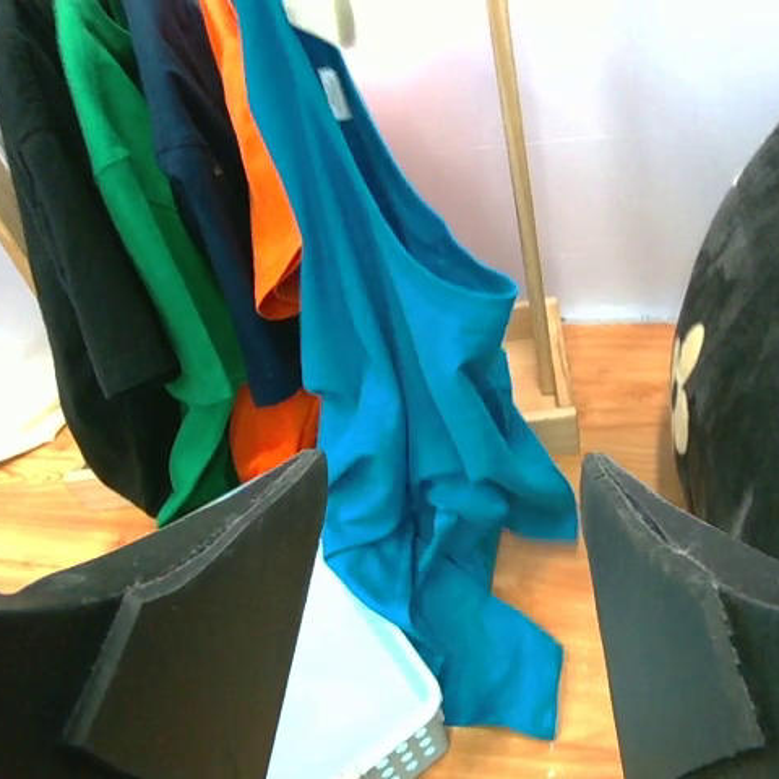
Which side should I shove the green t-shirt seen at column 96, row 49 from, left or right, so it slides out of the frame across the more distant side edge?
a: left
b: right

a: left

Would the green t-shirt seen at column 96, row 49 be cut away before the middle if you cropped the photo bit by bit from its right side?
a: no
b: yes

a: no

